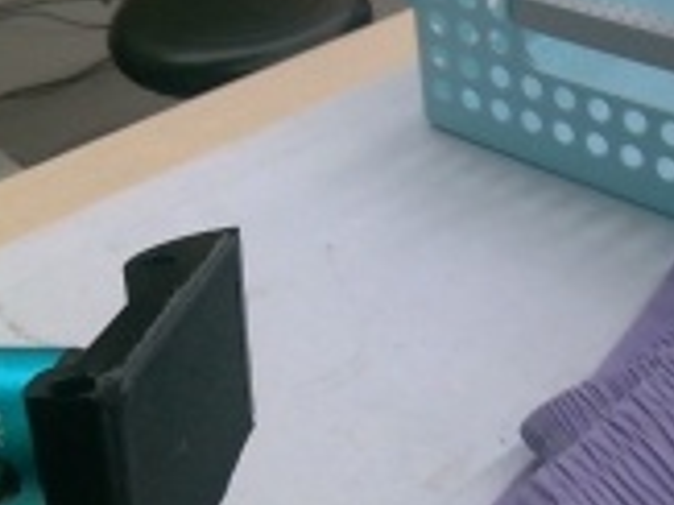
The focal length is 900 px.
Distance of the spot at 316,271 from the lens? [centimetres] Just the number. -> 33.5
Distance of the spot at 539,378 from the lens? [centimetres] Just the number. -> 28.2
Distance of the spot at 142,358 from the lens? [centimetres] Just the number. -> 8.0
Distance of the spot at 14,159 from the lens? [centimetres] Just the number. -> 169.3
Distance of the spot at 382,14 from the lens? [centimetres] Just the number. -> 204.0
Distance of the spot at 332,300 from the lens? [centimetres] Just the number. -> 32.2
